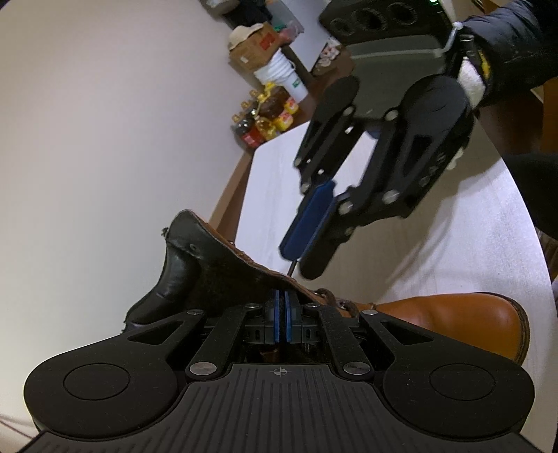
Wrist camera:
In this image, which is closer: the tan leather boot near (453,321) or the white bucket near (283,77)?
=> Pretty sure it's the tan leather boot.
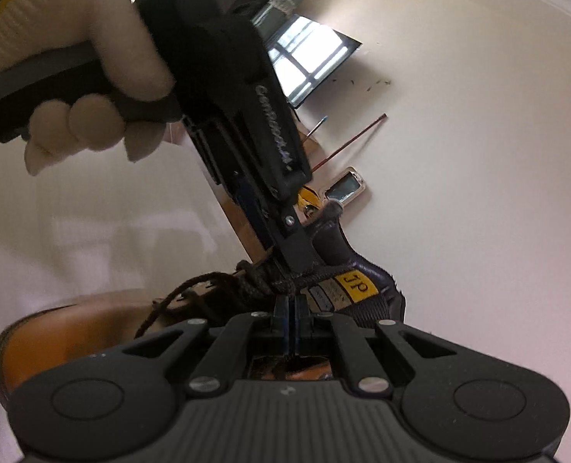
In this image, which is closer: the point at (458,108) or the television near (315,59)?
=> Pretty sure it's the point at (458,108).
